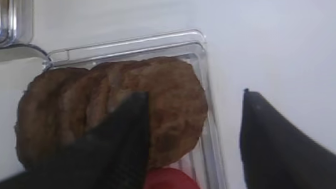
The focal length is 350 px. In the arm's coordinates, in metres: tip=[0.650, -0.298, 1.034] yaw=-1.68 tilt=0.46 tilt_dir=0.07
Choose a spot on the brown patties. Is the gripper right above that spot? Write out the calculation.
Brown patties: at (158, 100)
Going straight down, the gripper lands at: (212, 97)
Error right in the image ≈ -0.042 m
Error up in the image ≈ 0.001 m
Image right, in the arm's axes = (cos(yaw), sin(yaw)) = (cos(-1.68), sin(-1.68)) = (-0.109, -0.994)
Image up, in the arm's axes = (-sin(yaw), cos(yaw)) = (0.994, -0.109)
Move = error right × image right + error up × image up = -0.042 × (-0.109, -0.994) + 0.001 × (0.994, -0.109) = (0.006, 0.042) m
Target = tip + move = (0.650, -0.298) + (0.006, 0.042) = (0.656, -0.256) m
Distance to move = √(0.006² + 0.042²) = 0.042 m
Lined up (within 0.02 m)? 0.042 ≥ 0.02, so no
